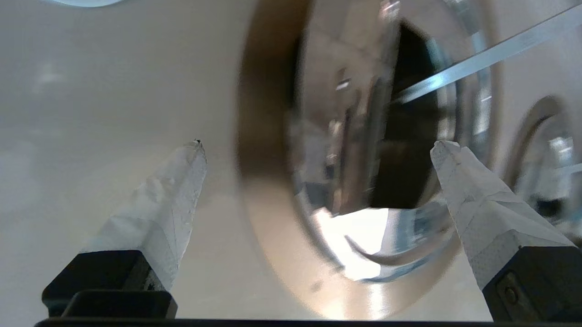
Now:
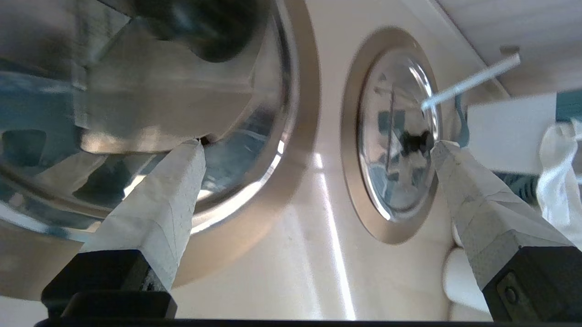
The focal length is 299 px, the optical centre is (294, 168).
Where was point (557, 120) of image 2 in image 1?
out of view
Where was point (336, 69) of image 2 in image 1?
[506, 137]
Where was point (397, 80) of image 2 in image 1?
[544, 148]
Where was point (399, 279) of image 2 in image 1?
out of view
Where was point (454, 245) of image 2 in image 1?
hidden
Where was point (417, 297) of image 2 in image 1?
out of view
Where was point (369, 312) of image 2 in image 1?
out of view
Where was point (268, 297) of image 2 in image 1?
out of view
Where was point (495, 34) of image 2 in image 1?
out of view
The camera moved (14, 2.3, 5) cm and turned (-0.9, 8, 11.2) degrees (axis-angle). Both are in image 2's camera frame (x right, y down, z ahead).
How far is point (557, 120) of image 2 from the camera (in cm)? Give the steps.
In image 1: out of view, so can't triangulate
Estimated depth ≈ 56.4 cm
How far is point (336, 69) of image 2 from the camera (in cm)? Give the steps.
In image 1: (506, 137)
Lens distortion: small
Corrected for the turn = (506, 137) rotated by (0.9, -8, -11.2) degrees = (440, 101)
Shift in x = 440 − 336 = 104 px
Pixels from centre = 440 − 294 = 146 px
Depth = (focal length × move right − pixels from centre × move ahead) ÷ shift = (299 × 14 − 146 × 5) ÷ 104 = (4186 − 730) ÷ 104 = 3456 ÷ 104 = 33.2 cm
